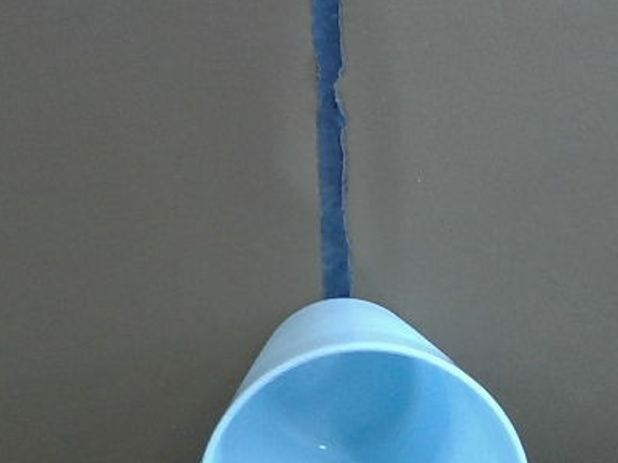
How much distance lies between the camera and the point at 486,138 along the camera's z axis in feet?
0.802

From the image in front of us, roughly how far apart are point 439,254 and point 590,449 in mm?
86

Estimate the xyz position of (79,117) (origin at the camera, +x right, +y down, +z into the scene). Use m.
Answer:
(-0.076, -0.038, 0.242)

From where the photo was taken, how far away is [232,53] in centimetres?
23.9

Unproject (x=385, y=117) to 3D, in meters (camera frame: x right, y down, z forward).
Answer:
(0.025, -0.038, 0.243)

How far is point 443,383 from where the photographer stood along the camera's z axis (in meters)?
0.223

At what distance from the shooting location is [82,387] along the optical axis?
256 millimetres

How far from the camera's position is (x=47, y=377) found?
0.256 meters

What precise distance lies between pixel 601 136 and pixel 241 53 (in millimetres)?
122

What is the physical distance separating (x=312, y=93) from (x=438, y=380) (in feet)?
0.326

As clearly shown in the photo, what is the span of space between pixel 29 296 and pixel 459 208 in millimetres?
148

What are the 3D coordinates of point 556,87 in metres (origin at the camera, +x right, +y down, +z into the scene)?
(0.082, -0.048, 0.242)

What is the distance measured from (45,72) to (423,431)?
16.9 cm

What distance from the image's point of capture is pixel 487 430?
0.188m

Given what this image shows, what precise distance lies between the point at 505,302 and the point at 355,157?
71 millimetres

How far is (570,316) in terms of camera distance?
25.4cm

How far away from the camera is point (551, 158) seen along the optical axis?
24.6 centimetres

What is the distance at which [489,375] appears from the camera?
257 millimetres
